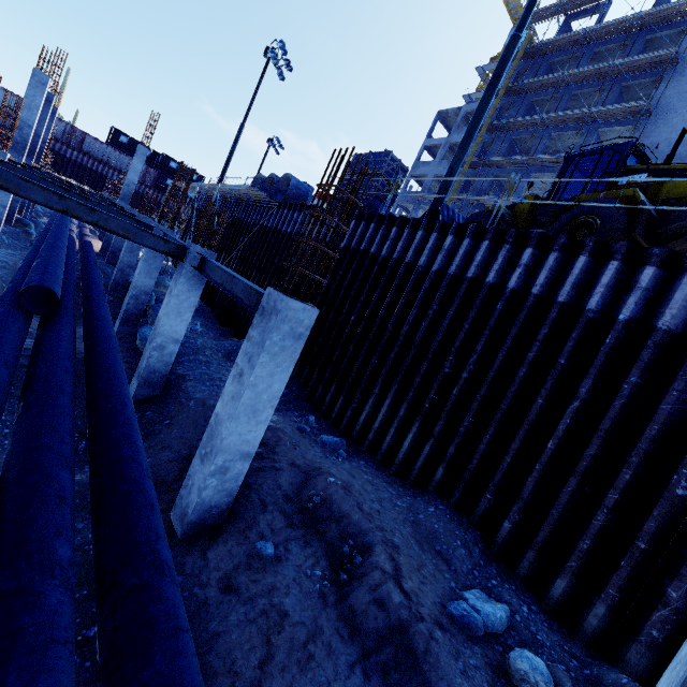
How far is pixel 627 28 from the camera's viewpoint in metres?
29.4

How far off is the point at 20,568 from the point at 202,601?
2.22 m

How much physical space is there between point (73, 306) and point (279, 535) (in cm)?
838

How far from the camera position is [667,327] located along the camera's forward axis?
5.21 meters

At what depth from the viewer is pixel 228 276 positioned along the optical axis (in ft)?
23.0

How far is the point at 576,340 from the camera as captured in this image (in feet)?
19.7

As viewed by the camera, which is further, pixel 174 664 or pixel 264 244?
pixel 264 244

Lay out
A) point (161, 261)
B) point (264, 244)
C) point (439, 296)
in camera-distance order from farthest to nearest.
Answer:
point (264, 244)
point (161, 261)
point (439, 296)

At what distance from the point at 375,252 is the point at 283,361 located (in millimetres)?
6374

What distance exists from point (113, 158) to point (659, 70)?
2209 inches

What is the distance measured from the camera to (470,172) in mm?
38156

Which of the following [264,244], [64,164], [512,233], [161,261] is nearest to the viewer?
[512,233]

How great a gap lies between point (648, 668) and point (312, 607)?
4552 millimetres

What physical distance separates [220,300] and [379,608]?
16.1 m

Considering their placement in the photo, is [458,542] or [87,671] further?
[458,542]

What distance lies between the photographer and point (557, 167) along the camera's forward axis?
3134 centimetres

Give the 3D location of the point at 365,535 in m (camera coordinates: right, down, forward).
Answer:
(0.35, 3.07, 5.50)

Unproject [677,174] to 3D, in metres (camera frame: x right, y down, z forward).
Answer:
(7.58, -3.83, 7.79)

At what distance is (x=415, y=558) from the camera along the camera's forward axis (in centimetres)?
536

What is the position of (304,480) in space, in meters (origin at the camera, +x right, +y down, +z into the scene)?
(-0.77, 2.69, 6.75)

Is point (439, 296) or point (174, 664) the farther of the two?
point (439, 296)

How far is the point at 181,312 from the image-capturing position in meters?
8.78

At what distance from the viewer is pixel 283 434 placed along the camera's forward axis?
809 cm
